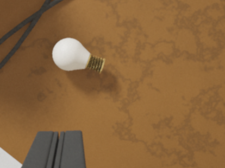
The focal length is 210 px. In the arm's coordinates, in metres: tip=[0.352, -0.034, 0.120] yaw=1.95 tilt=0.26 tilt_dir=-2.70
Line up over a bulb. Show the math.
Bulb: at (75, 56)
Spot straight below the gripper: (74, 96)
Gap right in the picture ~ 0.004 m
Gap up in the picture ~ 0.039 m
Picture right, in the arm's axes = (cos(yaw), sin(yaw)) = (cos(1.95), sin(1.95)) = (-0.370, 0.929)
Picture up, in the arm's axes = (-sin(yaw), cos(yaw)) = (-0.929, -0.370)
Move = gap right * picture right + gap up * picture up = 0.004 * (-0.370, 0.929) + 0.039 * (-0.929, -0.370) = (-0.038, -0.011) m
New position = tip + move = (0.352, -0.034) + (-0.038, -0.011) = (0.314, -0.045) m
Length of the move = sqrt((-0.038)**2 + (-0.011)**2) = 0.040 m
Lined up before the move (within 0.02 m)? 0.040 >= 0.02, so no
